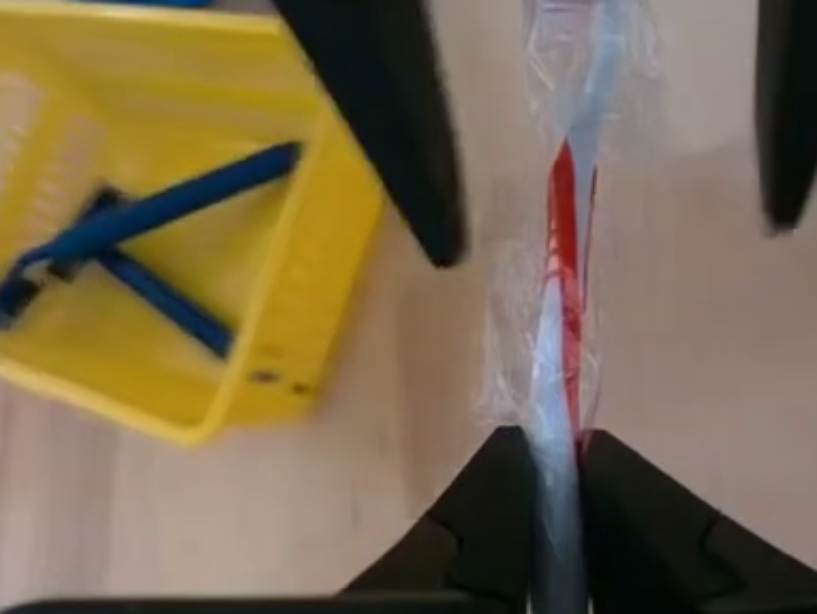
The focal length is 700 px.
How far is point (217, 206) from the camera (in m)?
0.246
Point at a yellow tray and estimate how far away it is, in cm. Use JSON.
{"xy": [116, 95], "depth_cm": 24.9}
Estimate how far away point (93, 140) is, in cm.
26.0
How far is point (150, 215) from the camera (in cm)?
22.9
